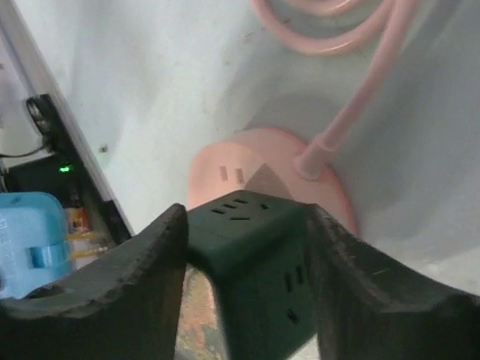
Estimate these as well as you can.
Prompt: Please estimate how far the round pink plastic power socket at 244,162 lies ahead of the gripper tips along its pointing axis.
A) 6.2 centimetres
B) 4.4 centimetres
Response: B) 4.4 centimetres

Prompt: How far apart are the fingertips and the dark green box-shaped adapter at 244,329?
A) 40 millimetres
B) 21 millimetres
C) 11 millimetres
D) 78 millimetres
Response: A) 40 millimetres

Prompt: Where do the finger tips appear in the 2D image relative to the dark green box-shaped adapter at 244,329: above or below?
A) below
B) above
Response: B) above

